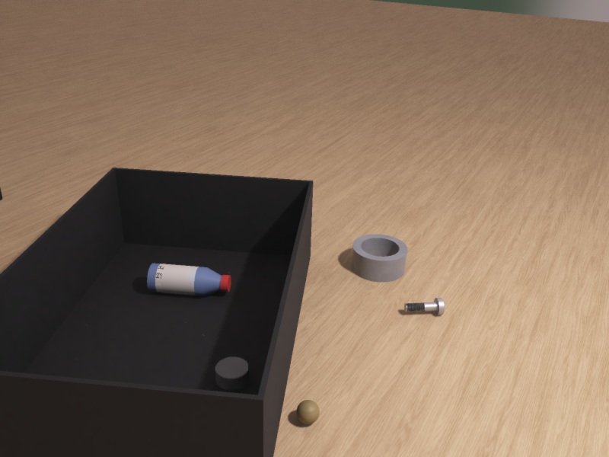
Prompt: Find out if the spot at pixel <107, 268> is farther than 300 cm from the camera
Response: no

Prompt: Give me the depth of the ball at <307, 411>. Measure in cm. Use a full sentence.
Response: Relative to the camera, the ball at <307, 411> sits at a depth of 80.8 cm.

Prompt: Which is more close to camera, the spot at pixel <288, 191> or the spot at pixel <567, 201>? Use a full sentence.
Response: Of the spot at pixel <288, 191> and the spot at pixel <567, 201>, the one in front from the camera's view is the spot at pixel <288, 191>.

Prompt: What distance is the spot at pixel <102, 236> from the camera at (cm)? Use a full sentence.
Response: The spot at pixel <102, 236> has a depth from the camera of 114.5 cm.

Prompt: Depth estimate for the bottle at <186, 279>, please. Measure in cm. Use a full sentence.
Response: From where the picture was taken, the bottle at <186, 279> is about 106.2 cm away.

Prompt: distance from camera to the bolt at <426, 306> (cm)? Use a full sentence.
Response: The estimated depth of the bolt at <426, 306> from the camera is 105.2 cm.

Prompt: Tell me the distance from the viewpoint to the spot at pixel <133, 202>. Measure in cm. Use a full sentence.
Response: The distance from the camera to the spot at pixel <133, 202> is 121.1 cm.

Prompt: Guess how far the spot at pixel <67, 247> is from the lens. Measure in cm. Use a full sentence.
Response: Along the camera's viewing axis, the spot at pixel <67, 247> is 100.6 cm out.

